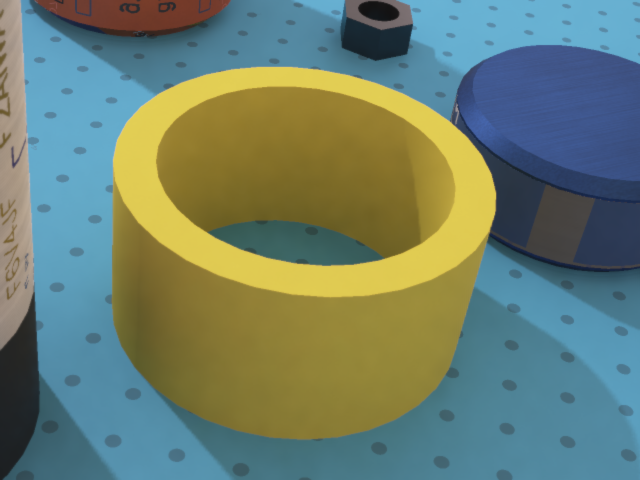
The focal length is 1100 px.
camera depth of the point at (150, 311) - 26 centimeters
shallower of the nut seen at (376, 28) and the point at (610, 210) - the point at (610, 210)
3D distance between the nut seen at (376, 28) and the point at (617, 256) - 14 centimeters
depth to the point at (617, 256) - 33 centimeters
the point at (391, 148) z-depth - 31 centimeters
the point at (193, 205) distance from viewpoint - 32 centimeters
camera range to the point at (144, 362) - 28 centimeters
